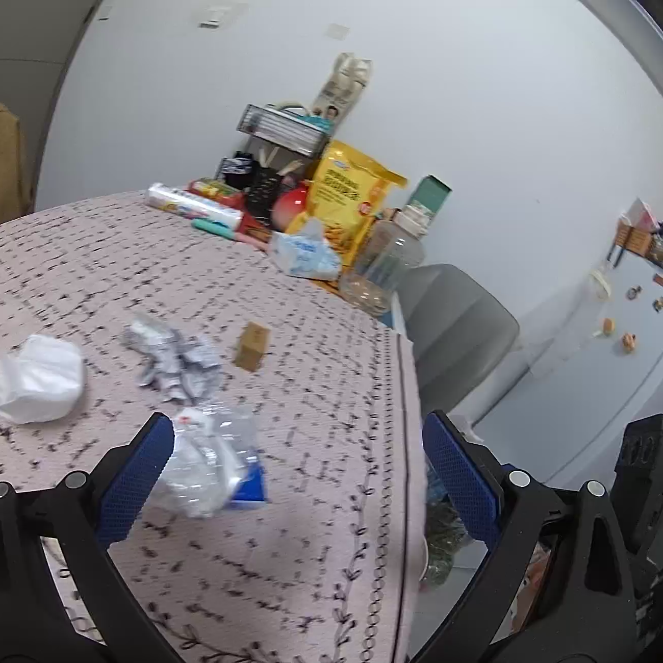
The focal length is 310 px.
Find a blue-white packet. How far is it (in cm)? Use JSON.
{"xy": [215, 467], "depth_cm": 18.2}
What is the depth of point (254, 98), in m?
0.88
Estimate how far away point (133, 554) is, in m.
0.14
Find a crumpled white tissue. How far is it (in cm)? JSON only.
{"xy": [32, 380], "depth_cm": 16.0}
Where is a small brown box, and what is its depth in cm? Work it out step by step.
Pixel: (252, 346)
Opposite edges: (244, 369), (260, 324)
Size in pixels = √((260 - 244)² + (369 - 324)²) = 48 px
Actual size ≈ 5.4 cm
Depth = focal length × actual size / size in pixels = 310 × 5.4 / 48 = 34.9 cm
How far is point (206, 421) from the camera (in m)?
0.21
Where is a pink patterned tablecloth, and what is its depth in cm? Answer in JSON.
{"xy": [297, 536], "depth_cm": 21.1}
